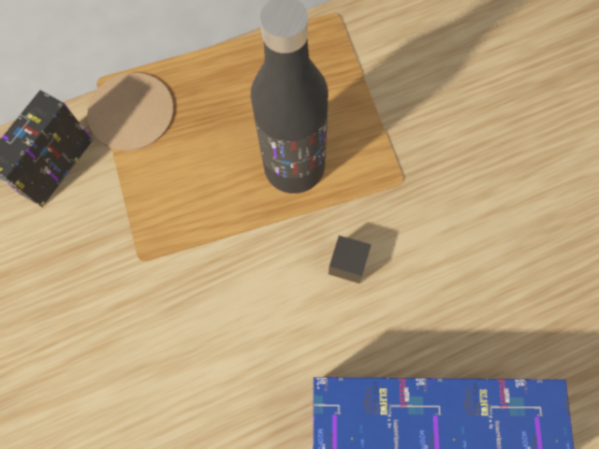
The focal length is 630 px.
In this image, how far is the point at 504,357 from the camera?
1.811 ft

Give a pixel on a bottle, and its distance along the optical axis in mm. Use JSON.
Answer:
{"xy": [289, 101], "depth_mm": 450}

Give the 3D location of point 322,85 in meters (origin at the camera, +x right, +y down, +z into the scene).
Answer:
(0.017, -0.103, 0.466)

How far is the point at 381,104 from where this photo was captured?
632 mm

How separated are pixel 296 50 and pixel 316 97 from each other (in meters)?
0.063

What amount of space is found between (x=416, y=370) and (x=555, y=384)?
0.119m

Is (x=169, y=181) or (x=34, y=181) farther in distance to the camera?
(x=169, y=181)

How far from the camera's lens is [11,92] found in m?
1.103

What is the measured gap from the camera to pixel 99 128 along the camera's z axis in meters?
0.623

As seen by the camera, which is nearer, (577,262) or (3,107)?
(577,262)

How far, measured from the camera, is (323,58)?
2.125 ft

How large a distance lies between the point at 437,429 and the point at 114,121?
416 mm

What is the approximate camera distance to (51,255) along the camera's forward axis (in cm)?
59.0

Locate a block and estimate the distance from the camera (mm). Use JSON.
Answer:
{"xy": [349, 259], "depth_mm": 551}

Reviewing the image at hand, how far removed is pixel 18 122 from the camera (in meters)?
0.549

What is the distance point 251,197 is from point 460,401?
26.4 cm

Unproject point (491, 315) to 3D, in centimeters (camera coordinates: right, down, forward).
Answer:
(17.3, 8.2, 56.4)

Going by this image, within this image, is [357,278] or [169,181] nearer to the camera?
[357,278]

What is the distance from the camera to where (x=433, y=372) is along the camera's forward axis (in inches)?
21.62
